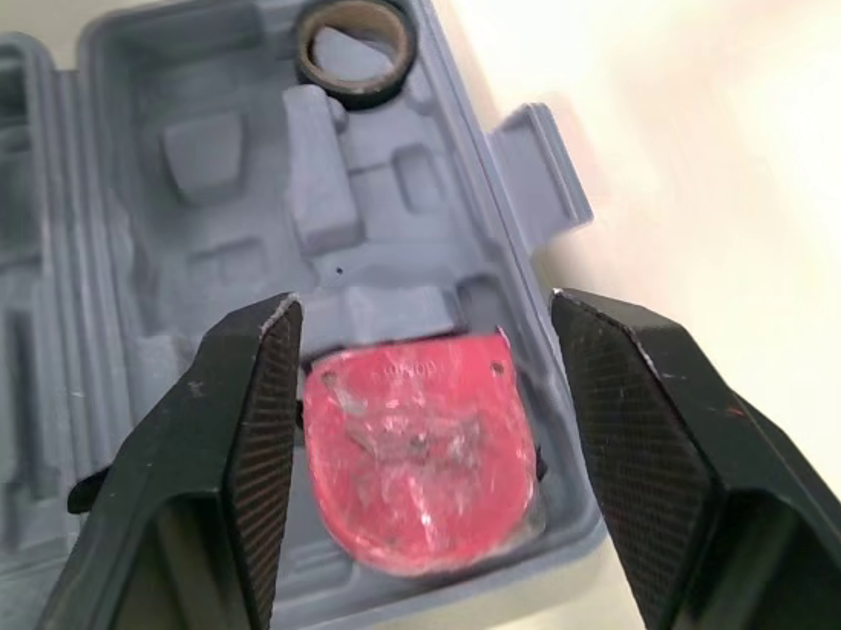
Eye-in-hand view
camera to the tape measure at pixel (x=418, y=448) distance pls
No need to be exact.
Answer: 0.15 meters
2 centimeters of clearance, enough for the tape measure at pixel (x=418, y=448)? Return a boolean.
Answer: false
